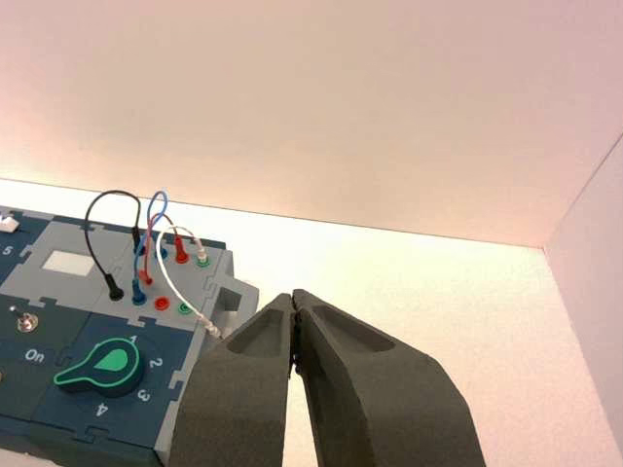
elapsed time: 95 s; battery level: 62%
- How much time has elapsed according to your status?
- According to the status, 95 seconds have elapsed.
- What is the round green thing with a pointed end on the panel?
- A rotary knob
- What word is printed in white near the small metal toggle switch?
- The word "On" is printed there.
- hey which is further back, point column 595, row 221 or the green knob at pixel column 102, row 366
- Point column 595, row 221
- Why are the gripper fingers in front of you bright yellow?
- The gripper fingers aren't yellow; they are dark grey or black.
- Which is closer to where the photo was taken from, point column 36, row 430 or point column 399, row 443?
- Point column 399, row 443
